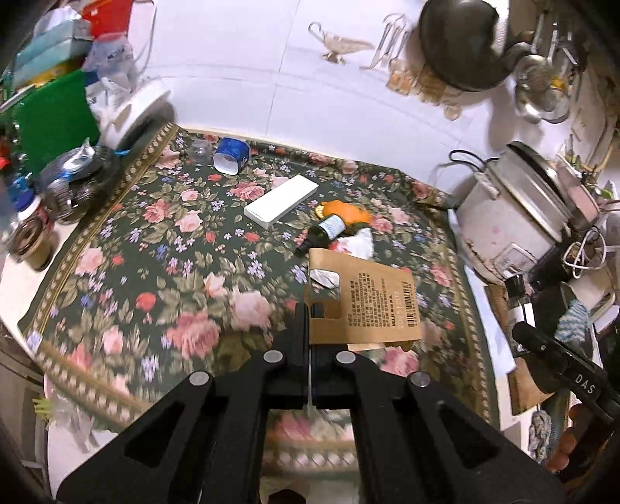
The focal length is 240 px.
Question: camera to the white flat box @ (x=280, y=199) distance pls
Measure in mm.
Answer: 393

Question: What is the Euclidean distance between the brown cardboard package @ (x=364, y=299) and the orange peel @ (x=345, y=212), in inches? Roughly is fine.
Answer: 11

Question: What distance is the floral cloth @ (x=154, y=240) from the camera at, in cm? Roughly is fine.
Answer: 29

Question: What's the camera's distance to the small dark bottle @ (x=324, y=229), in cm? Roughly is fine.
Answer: 34

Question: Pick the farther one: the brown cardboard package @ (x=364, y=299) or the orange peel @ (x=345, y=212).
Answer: orange peel

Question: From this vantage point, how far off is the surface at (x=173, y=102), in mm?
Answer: 408

